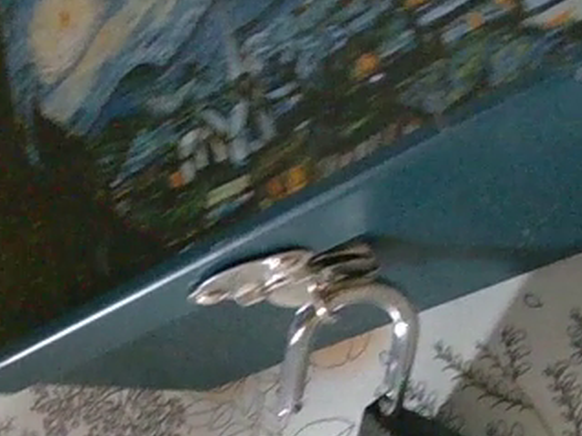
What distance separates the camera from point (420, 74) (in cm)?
8.9

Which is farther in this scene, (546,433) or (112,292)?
(546,433)

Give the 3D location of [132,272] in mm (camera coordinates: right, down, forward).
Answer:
(-25, 9, 115)

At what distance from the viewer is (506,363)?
14.9cm

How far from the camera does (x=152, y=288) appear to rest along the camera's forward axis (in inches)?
4.42

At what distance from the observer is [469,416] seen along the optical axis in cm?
15.2

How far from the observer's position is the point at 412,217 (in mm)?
109

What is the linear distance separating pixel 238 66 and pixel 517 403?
3.55 inches

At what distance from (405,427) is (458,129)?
0.079 meters

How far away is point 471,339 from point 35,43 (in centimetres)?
11.0

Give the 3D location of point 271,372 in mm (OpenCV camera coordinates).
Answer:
(-5, 42, 189)

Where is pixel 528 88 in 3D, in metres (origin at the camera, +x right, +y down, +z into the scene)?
(0.026, -0.014, 0.080)

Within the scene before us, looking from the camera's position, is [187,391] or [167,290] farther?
[187,391]

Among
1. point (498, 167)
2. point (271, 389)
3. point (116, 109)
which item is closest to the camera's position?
point (498, 167)

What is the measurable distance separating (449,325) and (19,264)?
0.092 metres

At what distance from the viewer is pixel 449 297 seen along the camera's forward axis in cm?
15.9

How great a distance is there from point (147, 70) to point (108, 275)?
1.36 inches

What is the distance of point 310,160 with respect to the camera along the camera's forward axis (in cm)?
9.7

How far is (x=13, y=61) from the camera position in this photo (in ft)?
0.502

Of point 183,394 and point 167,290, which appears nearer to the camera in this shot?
point 167,290

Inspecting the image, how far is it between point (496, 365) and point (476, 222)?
4.8cm

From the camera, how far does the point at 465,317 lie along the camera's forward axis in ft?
0.518

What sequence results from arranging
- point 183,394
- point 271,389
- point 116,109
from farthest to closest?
point 183,394
point 271,389
point 116,109
